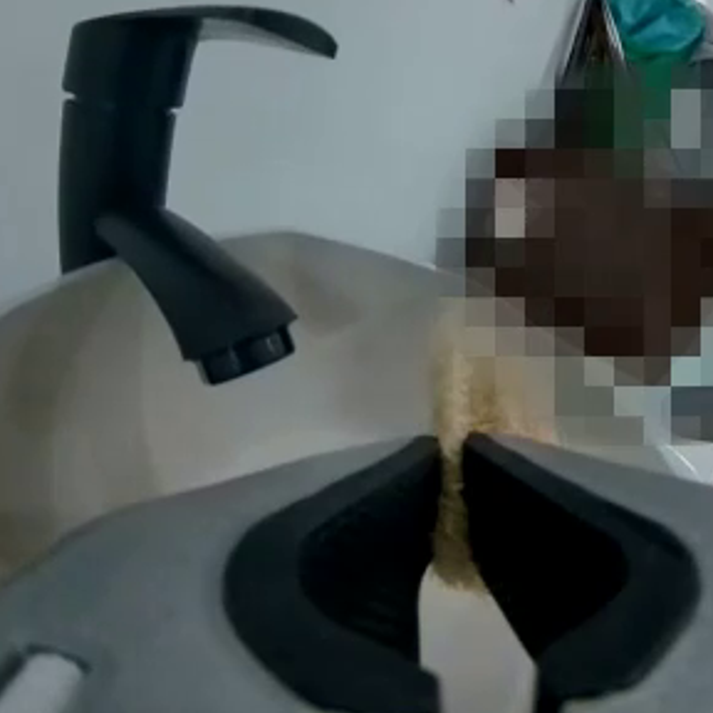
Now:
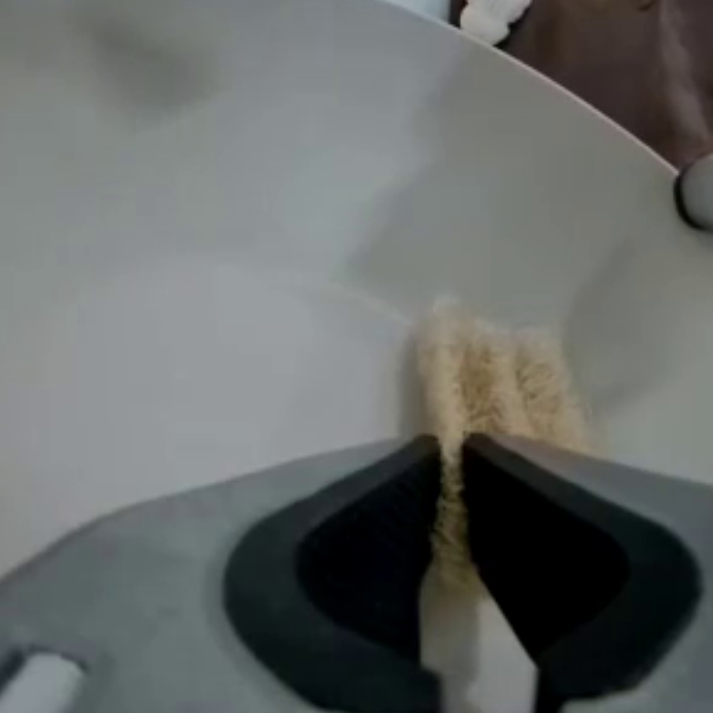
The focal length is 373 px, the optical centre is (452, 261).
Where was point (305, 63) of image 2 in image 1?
[414, 317]
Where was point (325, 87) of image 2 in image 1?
[423, 333]
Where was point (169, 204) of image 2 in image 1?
[314, 391]
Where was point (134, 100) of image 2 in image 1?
[306, 324]
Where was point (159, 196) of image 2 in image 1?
[309, 385]
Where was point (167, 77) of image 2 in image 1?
[329, 313]
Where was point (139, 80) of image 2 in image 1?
[312, 312]
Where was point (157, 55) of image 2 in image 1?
[327, 299]
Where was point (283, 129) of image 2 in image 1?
[393, 355]
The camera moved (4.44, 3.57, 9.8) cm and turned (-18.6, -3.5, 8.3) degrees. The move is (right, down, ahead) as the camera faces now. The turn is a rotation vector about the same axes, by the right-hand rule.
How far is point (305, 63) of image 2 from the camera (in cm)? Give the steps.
Same point in image 1: (414, 317)
Lens distortion: too large to triangulate
Estimated depth ≈ 12.2 cm
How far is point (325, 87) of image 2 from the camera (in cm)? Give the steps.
Same point in image 1: (423, 333)
Lens distortion: too large to triangulate
Estimated depth ≈ 12.7 cm
